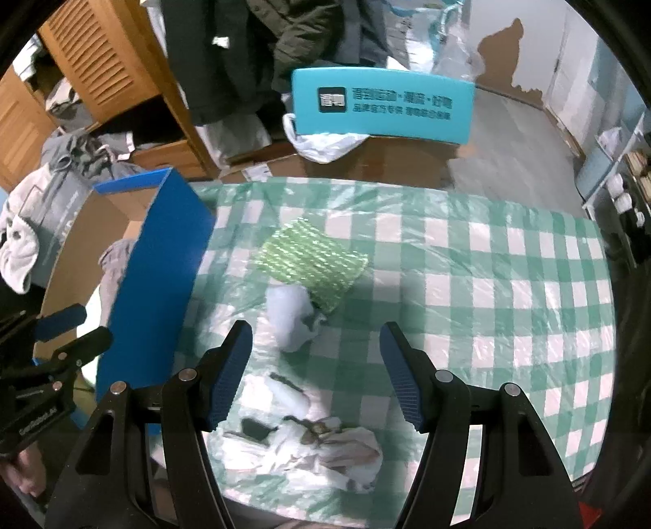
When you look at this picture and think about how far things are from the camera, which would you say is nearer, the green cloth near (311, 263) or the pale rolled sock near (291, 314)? The pale rolled sock
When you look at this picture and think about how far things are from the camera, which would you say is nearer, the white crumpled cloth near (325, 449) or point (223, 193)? The white crumpled cloth near (325, 449)
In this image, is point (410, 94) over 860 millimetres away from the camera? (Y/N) N
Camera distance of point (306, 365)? 24.1 centimetres
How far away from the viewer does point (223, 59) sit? 38.7 centimetres
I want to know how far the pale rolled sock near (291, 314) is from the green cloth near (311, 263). 6.8 centimetres
